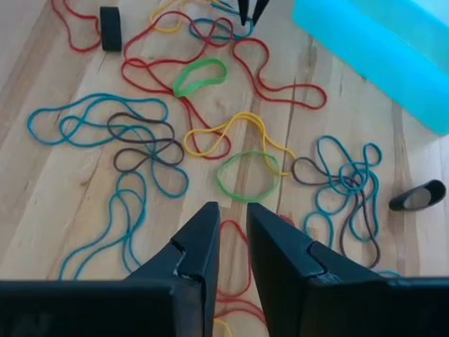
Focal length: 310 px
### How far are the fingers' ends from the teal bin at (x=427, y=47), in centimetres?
43 centimeters.

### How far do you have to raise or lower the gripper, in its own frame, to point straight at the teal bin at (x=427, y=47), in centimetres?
6 centimeters up.

